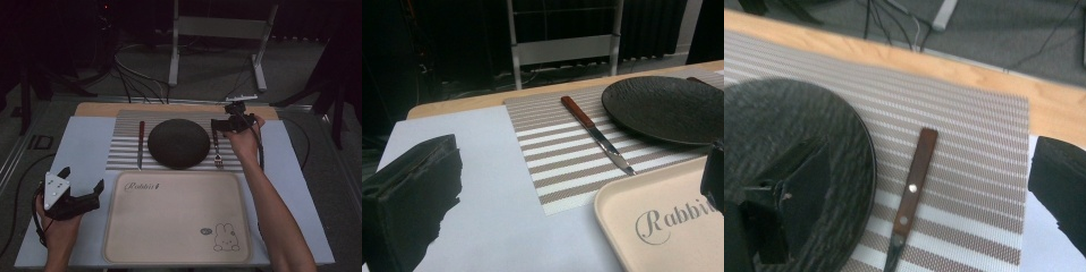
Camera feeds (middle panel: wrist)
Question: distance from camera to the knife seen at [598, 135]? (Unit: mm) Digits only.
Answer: 327

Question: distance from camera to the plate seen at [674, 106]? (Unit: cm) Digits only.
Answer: 37.1

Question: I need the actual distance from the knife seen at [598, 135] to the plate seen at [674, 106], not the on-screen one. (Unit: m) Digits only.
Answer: 0.146

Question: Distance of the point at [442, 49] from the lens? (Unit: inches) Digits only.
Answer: 69.7

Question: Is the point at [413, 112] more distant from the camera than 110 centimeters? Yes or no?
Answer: No.

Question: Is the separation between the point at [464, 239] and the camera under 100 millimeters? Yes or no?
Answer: No.

